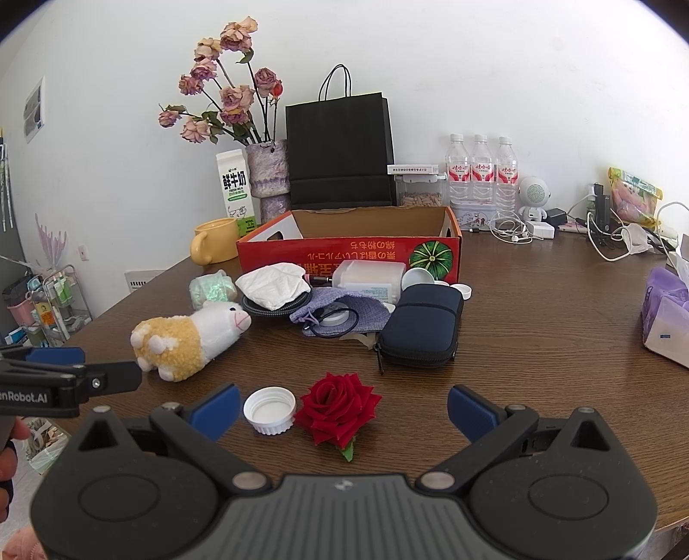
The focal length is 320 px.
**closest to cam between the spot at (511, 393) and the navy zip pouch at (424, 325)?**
The spot at (511, 393) is closer.

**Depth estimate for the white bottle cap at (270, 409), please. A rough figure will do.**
About 0.24 m.

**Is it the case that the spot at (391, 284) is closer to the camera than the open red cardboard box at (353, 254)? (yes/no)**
yes

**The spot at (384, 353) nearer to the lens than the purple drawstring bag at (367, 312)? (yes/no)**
yes

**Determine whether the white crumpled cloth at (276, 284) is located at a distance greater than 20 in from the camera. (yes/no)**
no

